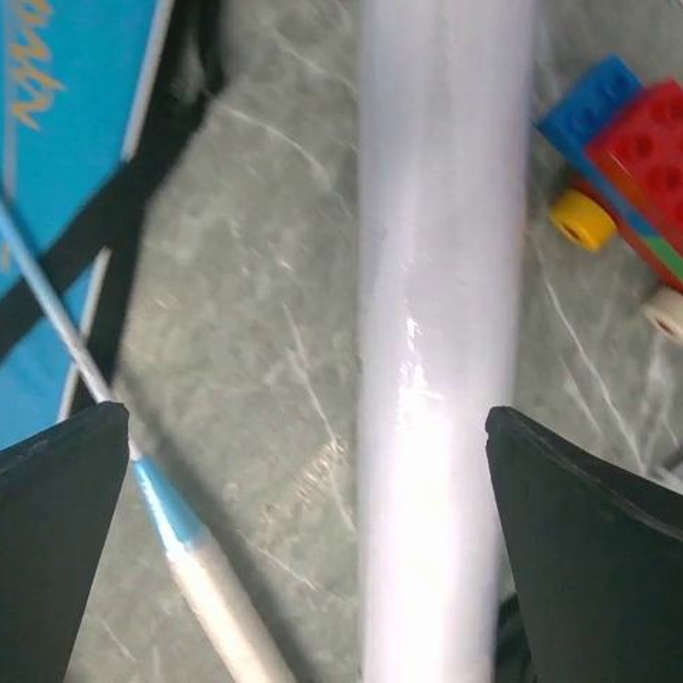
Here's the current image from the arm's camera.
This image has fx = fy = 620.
* **the white tube at <447, 81> left-right offset:** 4.7 centimetres right
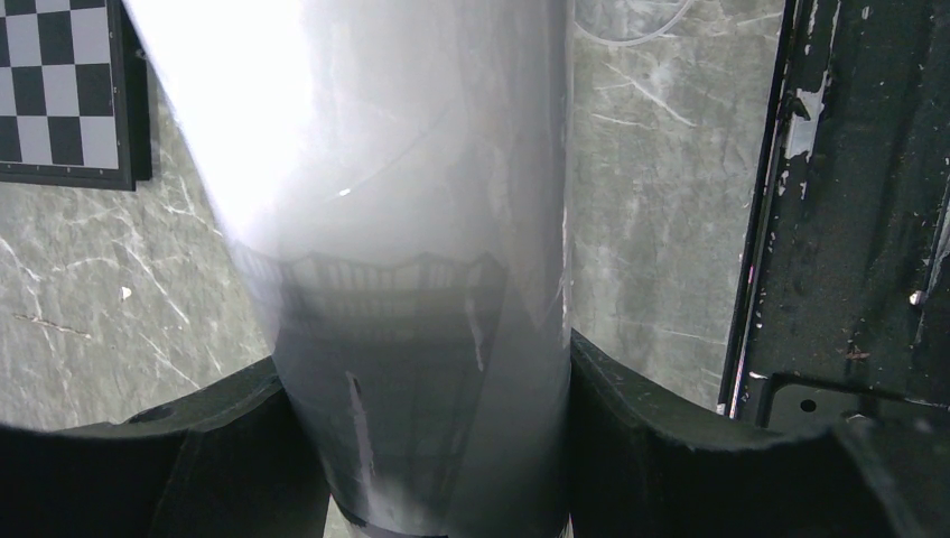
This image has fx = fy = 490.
* **the tube left-right offset:** 0.6 centimetres left
